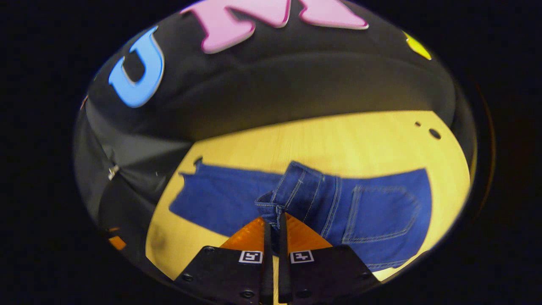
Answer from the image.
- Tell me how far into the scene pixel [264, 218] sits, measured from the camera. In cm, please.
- 12.8cm.
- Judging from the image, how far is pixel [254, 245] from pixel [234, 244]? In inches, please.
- 0.6in.
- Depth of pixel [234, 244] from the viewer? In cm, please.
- 7.6cm.
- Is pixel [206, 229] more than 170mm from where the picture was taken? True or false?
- True.
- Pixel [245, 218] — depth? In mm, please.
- 248mm.
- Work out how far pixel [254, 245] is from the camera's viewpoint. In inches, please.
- 3.0in.
